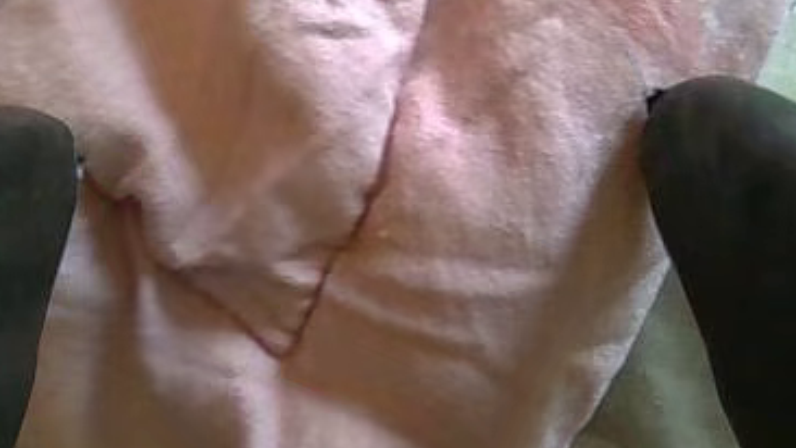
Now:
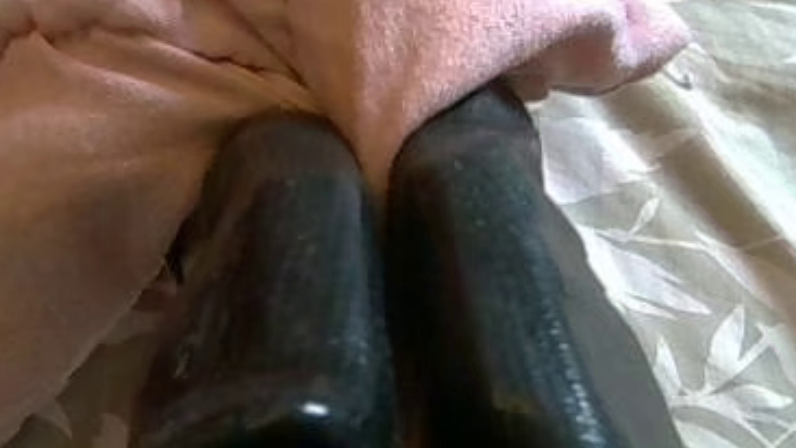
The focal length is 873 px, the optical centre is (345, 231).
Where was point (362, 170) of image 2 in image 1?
moved
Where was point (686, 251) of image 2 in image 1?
out of view
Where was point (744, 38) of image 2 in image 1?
out of view
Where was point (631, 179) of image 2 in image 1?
out of view
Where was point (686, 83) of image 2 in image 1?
out of view
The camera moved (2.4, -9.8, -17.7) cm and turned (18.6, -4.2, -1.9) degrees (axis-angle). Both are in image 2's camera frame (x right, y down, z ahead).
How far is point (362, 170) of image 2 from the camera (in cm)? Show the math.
In image 1: it moved, so can't triangulate
Depth ≈ 7.3 cm
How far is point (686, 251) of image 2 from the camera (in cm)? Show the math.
In image 1: out of view, so can't triangulate
Depth ≈ 36.0 cm
